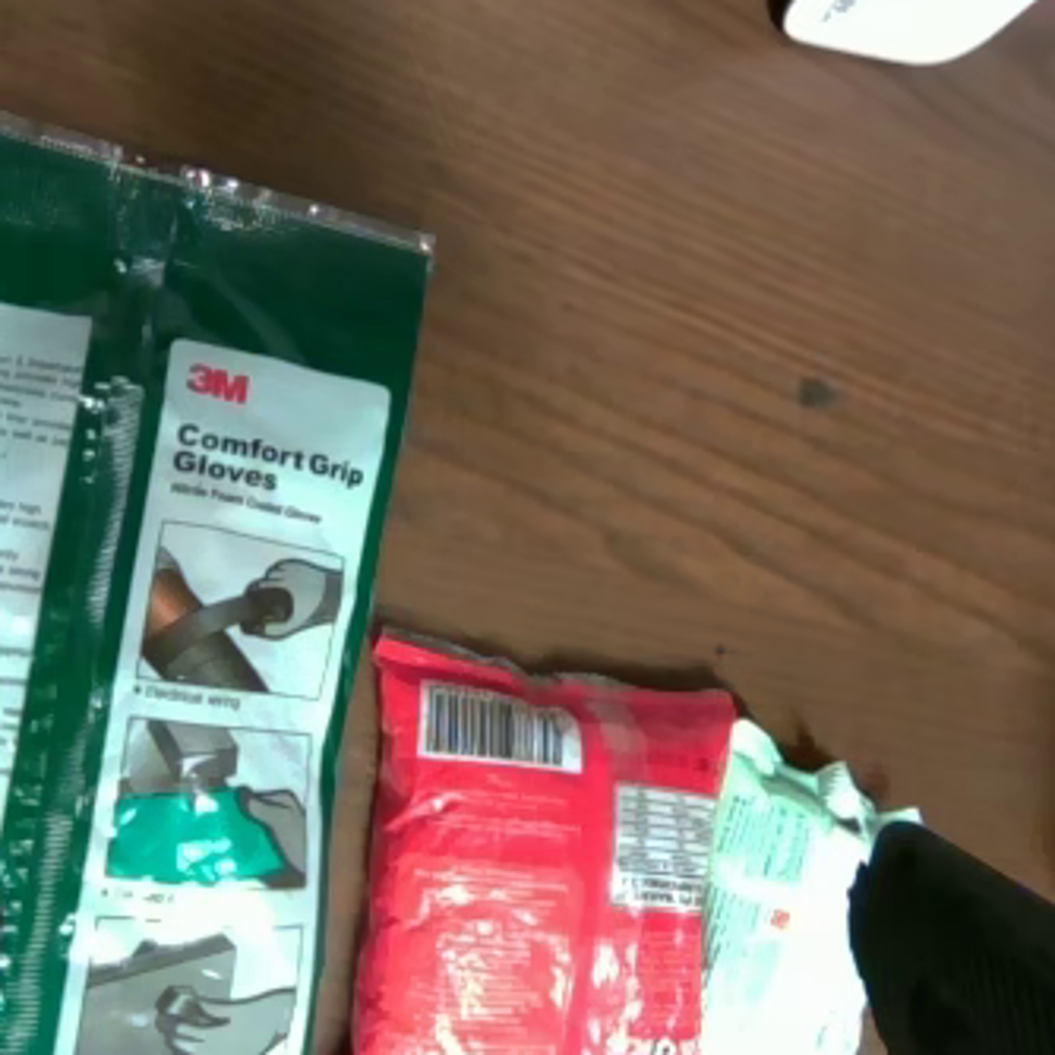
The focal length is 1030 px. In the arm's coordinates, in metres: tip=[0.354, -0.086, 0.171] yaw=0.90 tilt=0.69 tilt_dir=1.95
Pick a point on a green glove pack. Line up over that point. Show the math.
Green glove pack: pixel (118, 383)
Spot straight below the gripper: (146, 738)
Gap right in the image ≈ -0.011 m
Gap up in the image ≈ 0.086 m
Image right, in the arm's axes = (cos(yaw), sin(yaw)) = (cos(0.90), sin(0.90)) = (0.622, 0.783)
Image up, in the arm's axes = (-sin(yaw), cos(yaw)) = (-0.783, 0.622)
Move = gap right × image right + gap up × image up = -0.011 × (0.622, 0.783) + 0.086 × (-0.783, 0.622) = (-0.074, 0.045) m
Target = tip + move = (0.354, -0.086) + (-0.074, 0.045) = (0.280, -0.041) m
Distance to move = √((-0.074)² + 0.045²) = 0.087 m
Lined up to begin with (within 0.02 m)? 0.087 ≥ 0.02, so no
